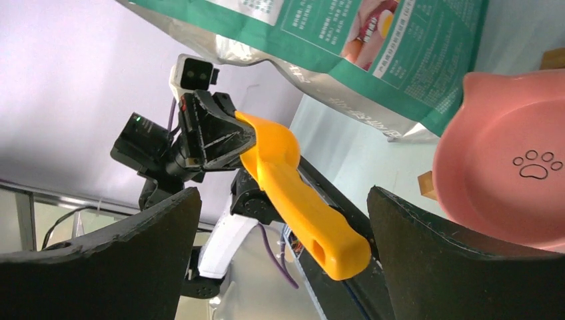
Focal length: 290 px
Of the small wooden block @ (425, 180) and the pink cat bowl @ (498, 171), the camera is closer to the pink cat bowl.
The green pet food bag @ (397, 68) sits 25.1 cm from the camera.
